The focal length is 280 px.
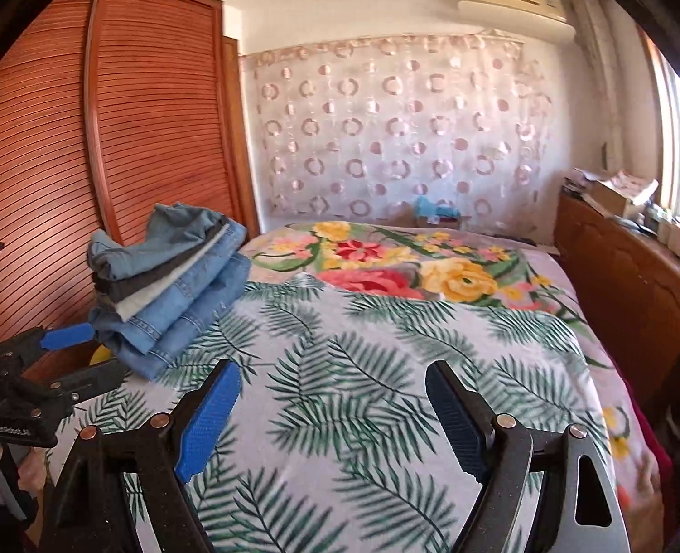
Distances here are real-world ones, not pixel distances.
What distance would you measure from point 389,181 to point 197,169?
4.417 feet

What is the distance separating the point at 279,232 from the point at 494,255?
3.442 feet

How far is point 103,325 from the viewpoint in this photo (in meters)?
0.282

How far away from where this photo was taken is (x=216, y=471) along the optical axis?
19.4 centimetres

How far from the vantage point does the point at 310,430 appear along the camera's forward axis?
240mm

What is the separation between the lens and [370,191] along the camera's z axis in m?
2.007

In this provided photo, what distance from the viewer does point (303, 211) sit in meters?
2.245

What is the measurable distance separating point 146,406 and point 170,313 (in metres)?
0.129

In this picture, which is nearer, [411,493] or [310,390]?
[411,493]

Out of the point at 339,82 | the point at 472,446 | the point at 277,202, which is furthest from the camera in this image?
the point at 277,202

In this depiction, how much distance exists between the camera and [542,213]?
5.311 ft

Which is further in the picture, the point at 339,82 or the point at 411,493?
the point at 339,82

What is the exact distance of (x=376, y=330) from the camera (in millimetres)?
364

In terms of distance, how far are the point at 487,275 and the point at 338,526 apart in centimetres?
100.6

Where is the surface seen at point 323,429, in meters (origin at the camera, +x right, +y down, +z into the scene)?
(-0.016, 0.146, 0.242)

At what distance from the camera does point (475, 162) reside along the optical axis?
5.466 feet

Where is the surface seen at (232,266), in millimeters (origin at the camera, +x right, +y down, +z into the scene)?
(-178, -18, 444)

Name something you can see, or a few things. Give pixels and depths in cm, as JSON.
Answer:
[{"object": "wardrobe", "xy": [154, 130], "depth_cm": 75.5}]
